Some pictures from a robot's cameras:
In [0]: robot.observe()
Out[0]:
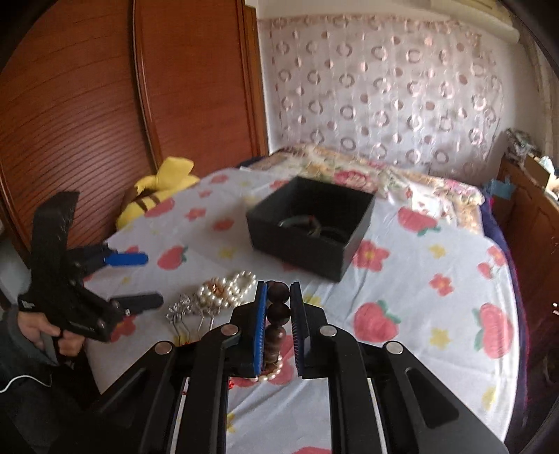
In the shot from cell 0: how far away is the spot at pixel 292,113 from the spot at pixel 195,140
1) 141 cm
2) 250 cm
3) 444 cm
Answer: 1) 141 cm
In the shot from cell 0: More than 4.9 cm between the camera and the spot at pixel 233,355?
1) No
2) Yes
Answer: 2) Yes
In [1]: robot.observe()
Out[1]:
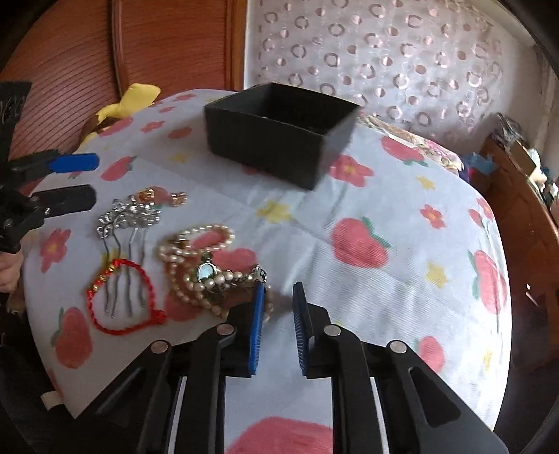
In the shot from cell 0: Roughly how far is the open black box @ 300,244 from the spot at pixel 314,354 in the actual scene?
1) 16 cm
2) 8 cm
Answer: 1) 16 cm
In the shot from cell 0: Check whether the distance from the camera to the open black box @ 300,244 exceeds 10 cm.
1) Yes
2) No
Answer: 1) Yes
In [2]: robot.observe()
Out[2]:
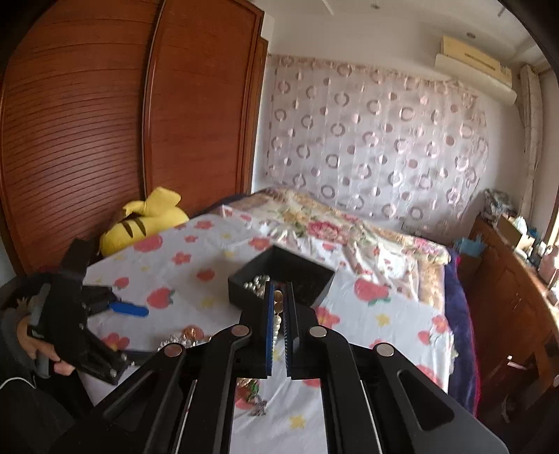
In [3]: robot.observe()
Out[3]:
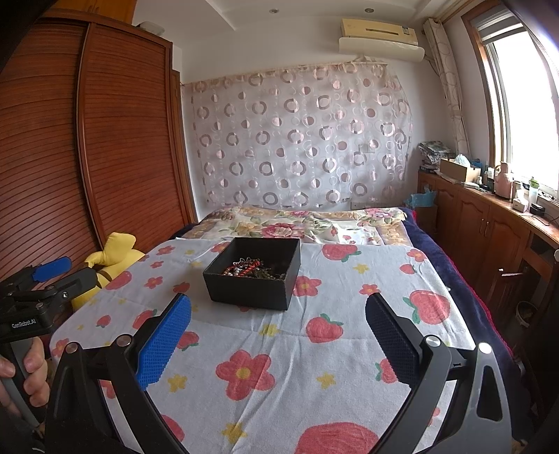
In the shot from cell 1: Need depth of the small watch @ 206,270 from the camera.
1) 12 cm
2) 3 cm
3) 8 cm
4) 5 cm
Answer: 1) 12 cm
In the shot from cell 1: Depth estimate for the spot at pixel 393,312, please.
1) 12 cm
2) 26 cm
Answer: 1) 12 cm
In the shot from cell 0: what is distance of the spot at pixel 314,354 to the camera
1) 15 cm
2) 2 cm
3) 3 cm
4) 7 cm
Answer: 4) 7 cm
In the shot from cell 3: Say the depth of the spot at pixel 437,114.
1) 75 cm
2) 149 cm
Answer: 2) 149 cm
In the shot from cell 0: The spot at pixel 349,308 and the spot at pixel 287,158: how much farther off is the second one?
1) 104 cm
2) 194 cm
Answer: 1) 104 cm
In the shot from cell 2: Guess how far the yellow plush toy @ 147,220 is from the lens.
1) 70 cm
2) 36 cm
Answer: 1) 70 cm
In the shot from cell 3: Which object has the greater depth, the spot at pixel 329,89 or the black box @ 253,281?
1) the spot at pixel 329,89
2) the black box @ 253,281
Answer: 1) the spot at pixel 329,89
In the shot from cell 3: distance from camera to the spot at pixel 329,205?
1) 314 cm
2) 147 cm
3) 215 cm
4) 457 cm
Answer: 3) 215 cm
